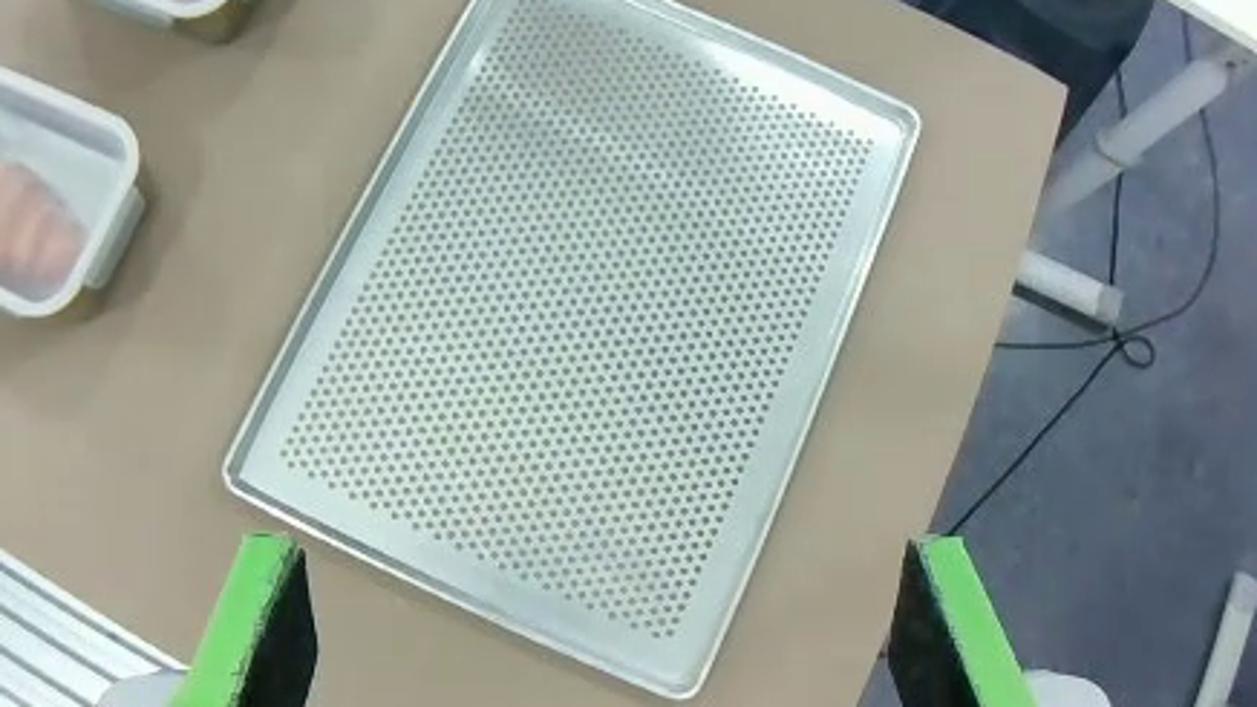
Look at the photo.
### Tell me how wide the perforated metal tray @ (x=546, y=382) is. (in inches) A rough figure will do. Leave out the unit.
12

